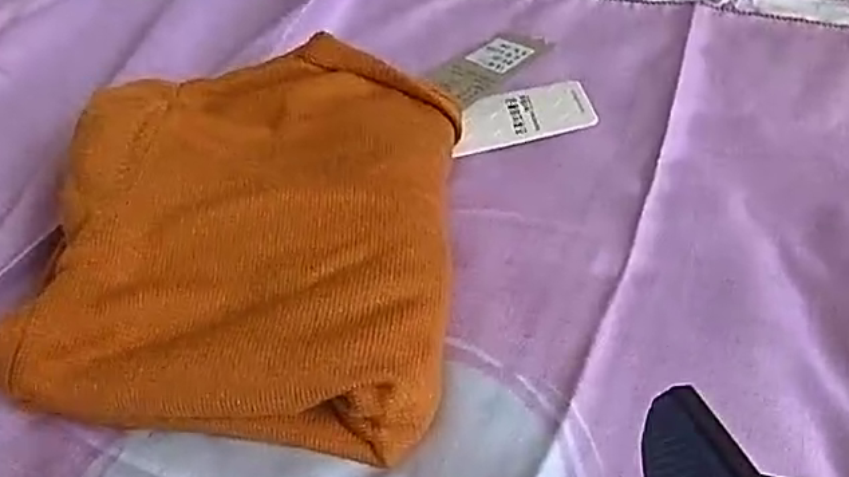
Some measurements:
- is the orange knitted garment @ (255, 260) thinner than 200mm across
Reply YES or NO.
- YES.
